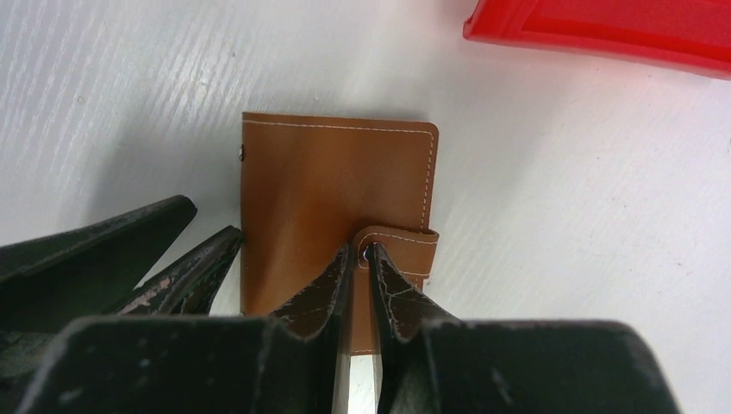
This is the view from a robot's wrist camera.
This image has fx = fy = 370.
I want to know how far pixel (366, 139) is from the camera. 14.9cm or so.
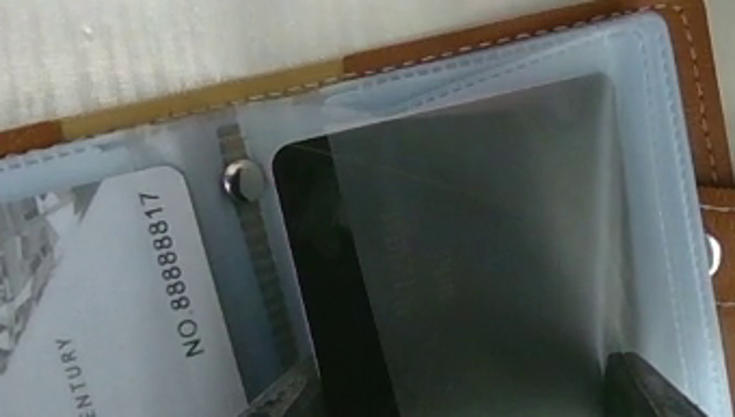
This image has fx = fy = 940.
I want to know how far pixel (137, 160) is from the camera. 14.2cm or so.
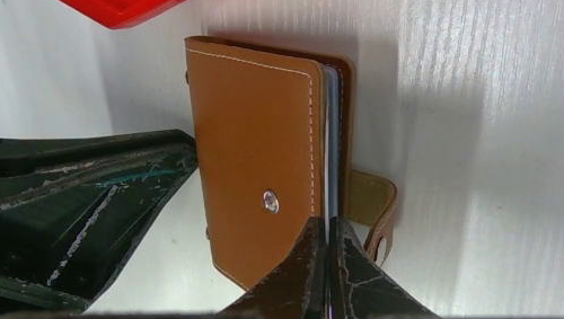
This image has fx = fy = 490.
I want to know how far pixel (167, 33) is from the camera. 21.8cm or so.
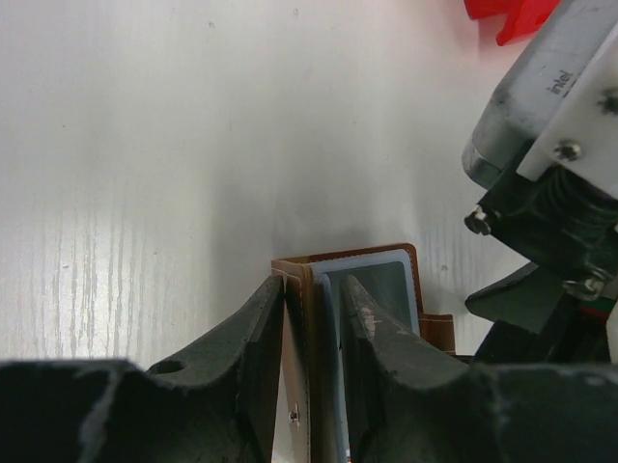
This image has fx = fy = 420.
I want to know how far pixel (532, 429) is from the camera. 2.9cm or so.
